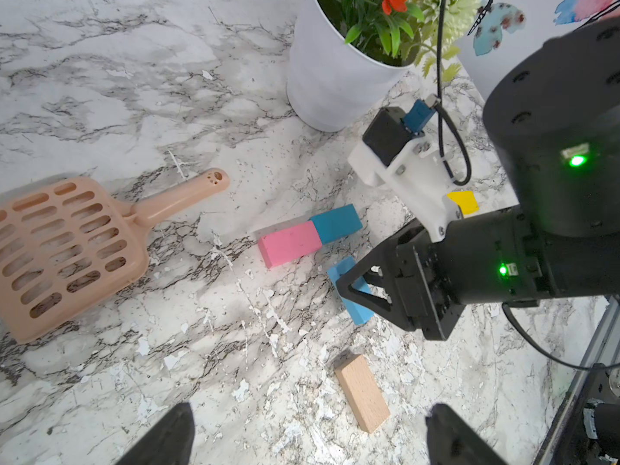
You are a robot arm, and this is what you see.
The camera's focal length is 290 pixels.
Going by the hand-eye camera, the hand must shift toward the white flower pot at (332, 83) up.
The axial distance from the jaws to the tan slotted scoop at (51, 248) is 12.0 centimetres.
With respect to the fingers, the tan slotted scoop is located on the left.
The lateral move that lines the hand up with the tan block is 5.0 centimetres right.
